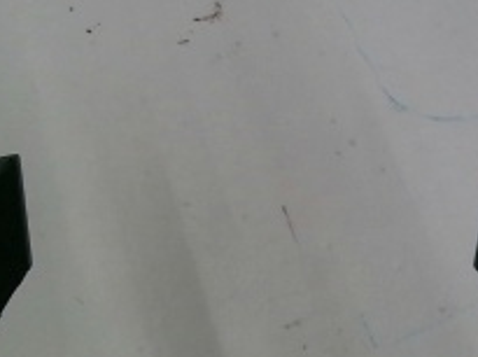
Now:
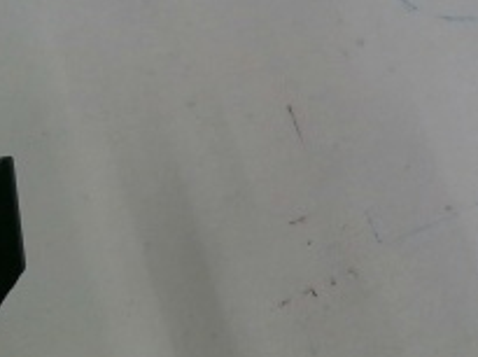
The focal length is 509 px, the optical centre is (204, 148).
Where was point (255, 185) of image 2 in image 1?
[250, 288]
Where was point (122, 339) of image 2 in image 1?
out of view
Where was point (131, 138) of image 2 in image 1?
[127, 239]
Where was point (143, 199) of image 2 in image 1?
[137, 303]
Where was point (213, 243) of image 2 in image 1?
[208, 349]
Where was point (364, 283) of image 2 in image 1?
out of view
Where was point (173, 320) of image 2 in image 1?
out of view
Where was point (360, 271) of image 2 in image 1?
out of view
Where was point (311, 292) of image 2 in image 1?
out of view
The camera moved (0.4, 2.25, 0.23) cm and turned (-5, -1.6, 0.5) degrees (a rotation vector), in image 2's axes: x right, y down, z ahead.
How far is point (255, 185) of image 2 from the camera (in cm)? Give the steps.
Same point in image 1: (250, 288)
Lens distortion: small
Without the rotation = (250, 288) rotated by (5, 1.6, -0.5) degrees = (264, 241)
Shift in y = 241 − 185 = 56 px
Pixels from centre = 241 − 148 = 93 px
Depth = (focal length × move down − pixels from centre × move ahead) ÷ shift = (509 × 2.25 − 93 × 0.23) ÷ 56 = (1145.25 − 21.39) ÷ 56 = 1123.86 ÷ 56 = 20.1 cm
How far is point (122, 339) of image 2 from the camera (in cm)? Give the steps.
Same point in image 1: out of view, so can't triangulate
Depth by eye ≈ 18.9 cm
